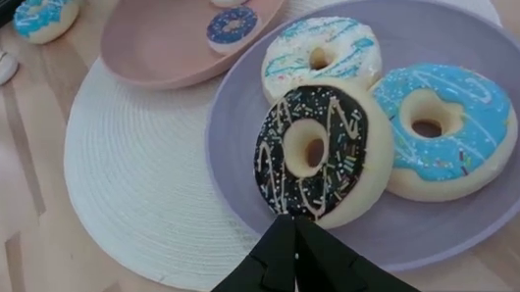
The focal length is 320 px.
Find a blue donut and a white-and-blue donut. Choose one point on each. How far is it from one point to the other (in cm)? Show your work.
Blue donut: pixel (442, 157), depth ≈ 15.6 cm
White-and-blue donut: pixel (336, 34), depth ≈ 21.3 cm
Offset across the image ≈ 9.3 cm
Depth offset = 21.3 - 15.6 = 5.7 cm
Distance = sqrt(offset across the image^2 + depth offset^2) = sqrt(9.3^2 + 5.7^2) = 10.9 cm
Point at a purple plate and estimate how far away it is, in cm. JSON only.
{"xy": [410, 233], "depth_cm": 16.9}
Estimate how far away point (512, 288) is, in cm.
15.2
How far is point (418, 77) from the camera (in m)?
0.177
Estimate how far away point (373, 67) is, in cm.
19.6
